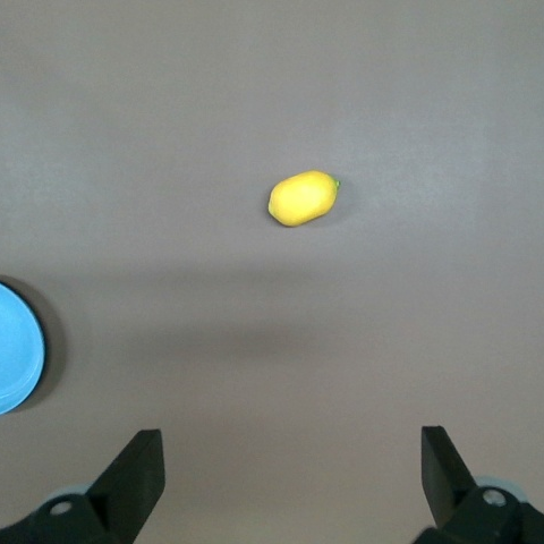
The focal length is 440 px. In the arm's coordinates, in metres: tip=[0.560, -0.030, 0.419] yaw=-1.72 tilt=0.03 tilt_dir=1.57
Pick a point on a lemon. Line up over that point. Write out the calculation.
Lemon: pixel (300, 198)
Spot straight below the gripper: (320, 280)
Gap right in the image ≈ -0.021 m
Gap up in the image ≈ 0.105 m
Image right, in the arm's axes = (cos(yaw), sin(yaw)) = (cos(-1.72), sin(-1.72)) = (-0.149, -0.989)
Image up, in the arm's axes = (-sin(yaw), cos(yaw)) = (0.989, -0.149)
Move = gap right × image right + gap up × image up = -0.021 × (-0.149, -0.989) + 0.105 × (0.989, -0.149) = (0.107, 0.005) m
Target = tip + move = (0.560, -0.030) + (0.107, 0.005) = (0.667, -0.025) m
Distance to move = √(0.107² + 0.005²) = 0.107 m
Lined up to begin with (within 0.02 m)? 0.107 ≥ 0.02, so no
